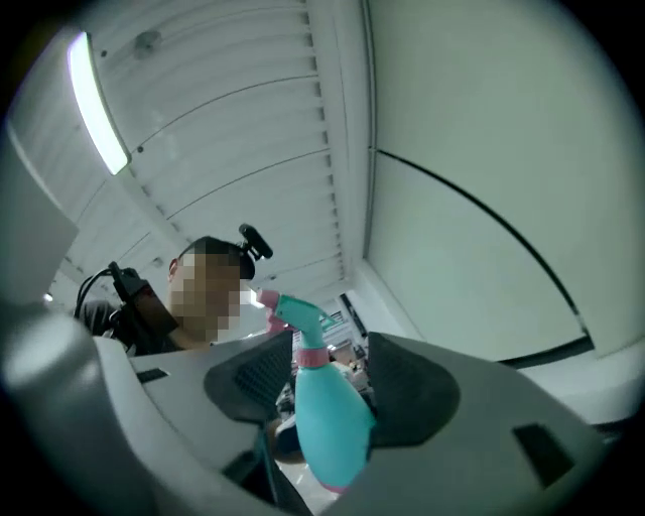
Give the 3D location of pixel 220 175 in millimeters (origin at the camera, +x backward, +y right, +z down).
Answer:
(-1138, -983, -767)

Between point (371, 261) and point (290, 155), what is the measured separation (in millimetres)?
1889

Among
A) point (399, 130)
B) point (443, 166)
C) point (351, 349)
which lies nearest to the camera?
point (443, 166)

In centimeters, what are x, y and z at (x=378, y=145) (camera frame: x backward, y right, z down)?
(-112.4, 46.1, -99.9)

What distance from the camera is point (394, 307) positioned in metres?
2.07

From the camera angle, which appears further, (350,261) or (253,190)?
(350,261)

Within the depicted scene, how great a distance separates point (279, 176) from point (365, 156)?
0.88m

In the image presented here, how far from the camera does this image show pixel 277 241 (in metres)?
2.01

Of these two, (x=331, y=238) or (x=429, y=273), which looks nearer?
(x=429, y=273)

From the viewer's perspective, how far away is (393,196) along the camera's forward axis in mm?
1289

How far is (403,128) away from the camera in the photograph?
0.81 meters

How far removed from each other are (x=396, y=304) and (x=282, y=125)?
2.56 m

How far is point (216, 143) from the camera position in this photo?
36.63 inches

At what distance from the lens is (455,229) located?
847 millimetres

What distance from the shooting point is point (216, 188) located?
119.8 centimetres

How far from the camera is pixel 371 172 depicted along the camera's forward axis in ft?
4.54

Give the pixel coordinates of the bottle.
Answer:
[328,418]

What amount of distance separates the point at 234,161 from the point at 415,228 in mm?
1734
